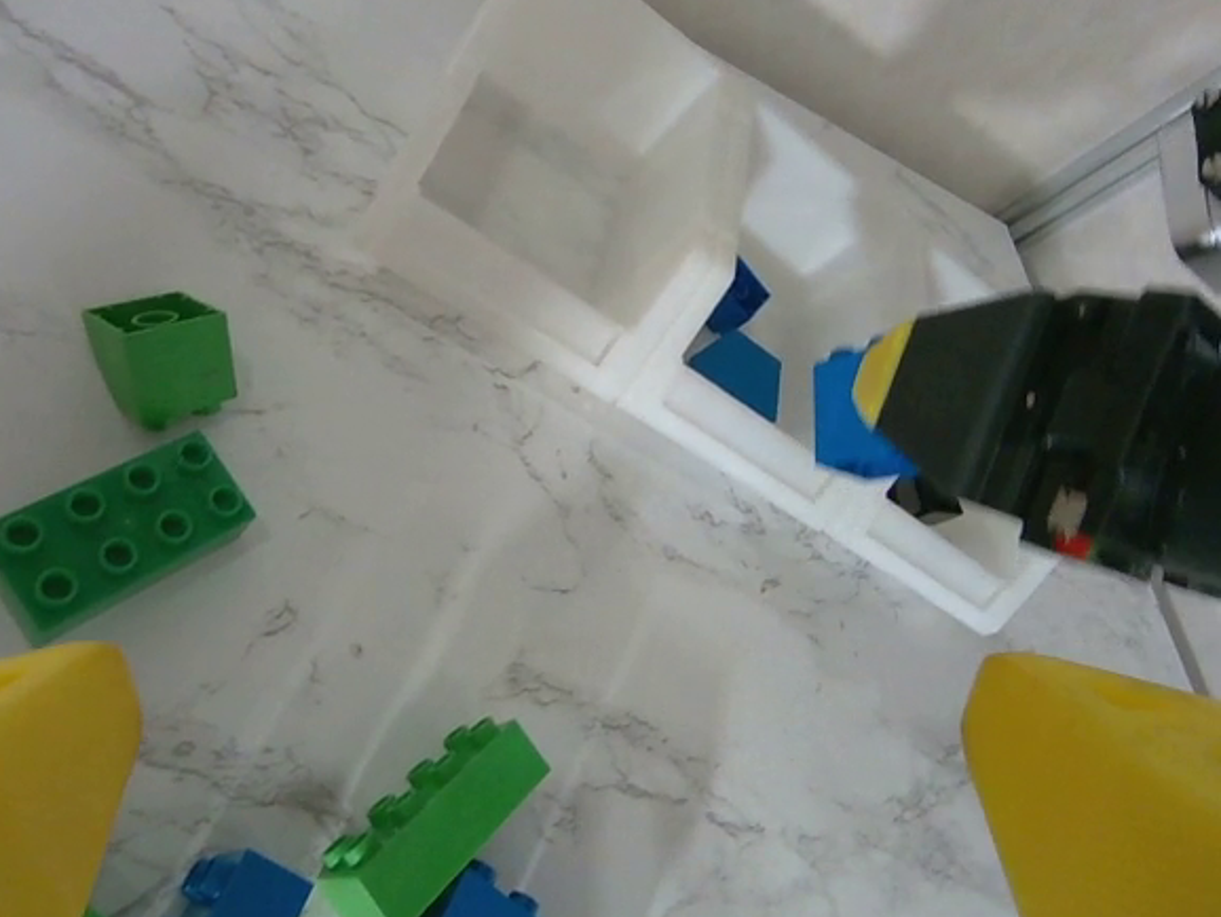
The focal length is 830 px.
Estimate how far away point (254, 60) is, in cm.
34.5
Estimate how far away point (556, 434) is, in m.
0.35
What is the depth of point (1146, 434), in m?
0.19
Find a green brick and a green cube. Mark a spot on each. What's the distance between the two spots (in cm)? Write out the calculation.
Green brick: at (436, 825), depth ≈ 22.3 cm
Green cube: at (161, 353), depth ≈ 24.1 cm
Gap across the image ≈ 15.4 cm
Depth gap = 24.1 - 22.3 = 1.8 cm
Distance = √(gap across the image² + depth gap²) = √(15.4² + 1.8²) = 15.5 cm
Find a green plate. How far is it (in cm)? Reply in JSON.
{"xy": [113, 539], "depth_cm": 21.6}
